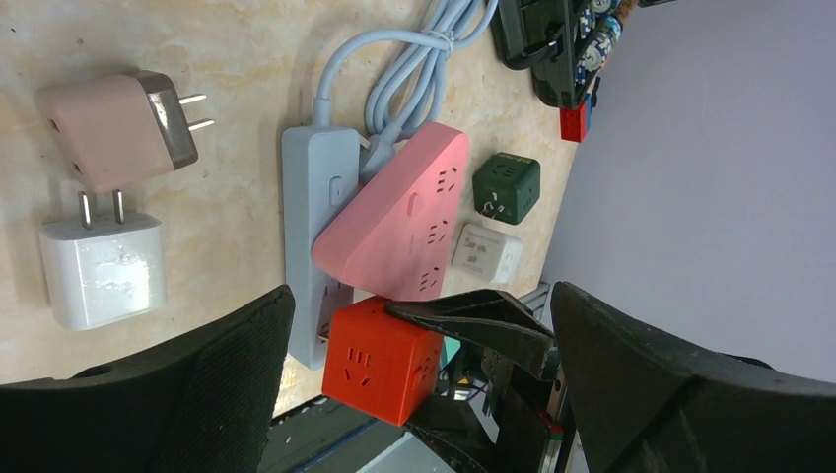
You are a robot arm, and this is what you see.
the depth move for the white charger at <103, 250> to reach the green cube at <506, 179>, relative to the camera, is farther
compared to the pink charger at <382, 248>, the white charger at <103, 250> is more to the left in this shot.
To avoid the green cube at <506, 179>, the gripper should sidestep left.
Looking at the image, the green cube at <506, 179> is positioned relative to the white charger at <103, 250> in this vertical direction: up.
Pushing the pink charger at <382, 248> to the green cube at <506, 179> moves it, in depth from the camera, farther
